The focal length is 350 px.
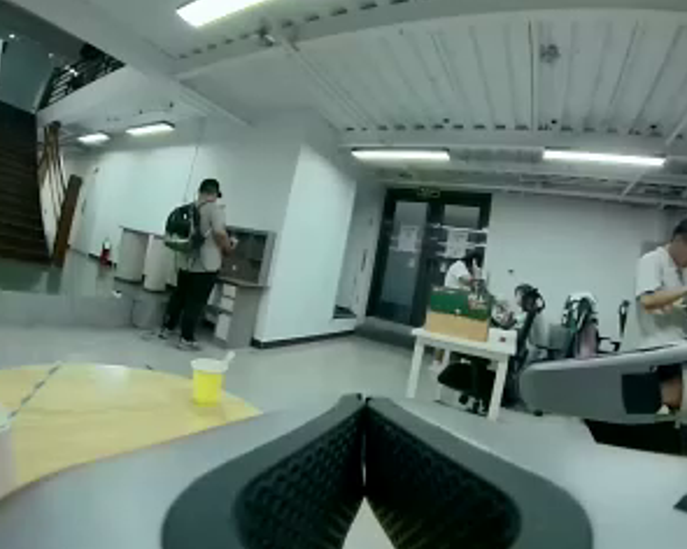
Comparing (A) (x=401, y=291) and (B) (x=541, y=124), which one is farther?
(A) (x=401, y=291)

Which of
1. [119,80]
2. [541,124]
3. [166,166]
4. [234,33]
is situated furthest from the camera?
[166,166]

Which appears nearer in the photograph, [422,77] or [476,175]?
[422,77]

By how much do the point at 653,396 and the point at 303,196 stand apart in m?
4.301

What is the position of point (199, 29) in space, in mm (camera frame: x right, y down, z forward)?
(-1395, -2278, 2715)

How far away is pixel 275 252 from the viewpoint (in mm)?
4037

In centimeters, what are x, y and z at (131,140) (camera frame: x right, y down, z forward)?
(-402.6, -243.5, 578.0)

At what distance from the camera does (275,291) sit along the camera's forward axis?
409.4 centimetres

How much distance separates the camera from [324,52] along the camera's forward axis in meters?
2.871

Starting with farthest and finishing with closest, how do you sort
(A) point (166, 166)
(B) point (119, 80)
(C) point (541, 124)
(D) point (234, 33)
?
(A) point (166, 166)
(B) point (119, 80)
(C) point (541, 124)
(D) point (234, 33)

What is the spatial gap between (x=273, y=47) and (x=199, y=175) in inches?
106.76

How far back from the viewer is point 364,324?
18.766 feet

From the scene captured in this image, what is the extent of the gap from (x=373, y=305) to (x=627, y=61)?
4.744m

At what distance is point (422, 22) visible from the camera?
6.484 feet

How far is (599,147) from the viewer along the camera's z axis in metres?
3.169

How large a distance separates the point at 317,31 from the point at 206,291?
2.654 metres

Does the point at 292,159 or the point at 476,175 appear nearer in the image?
the point at 292,159

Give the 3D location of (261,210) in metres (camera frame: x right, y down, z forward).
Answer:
(-1.005, -0.777, 4.203)

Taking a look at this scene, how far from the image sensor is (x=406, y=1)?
2038 millimetres

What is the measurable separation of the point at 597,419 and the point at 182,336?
146.88 inches

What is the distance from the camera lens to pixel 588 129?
3214 mm

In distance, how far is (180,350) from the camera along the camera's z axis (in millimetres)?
3260

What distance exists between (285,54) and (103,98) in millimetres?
3486
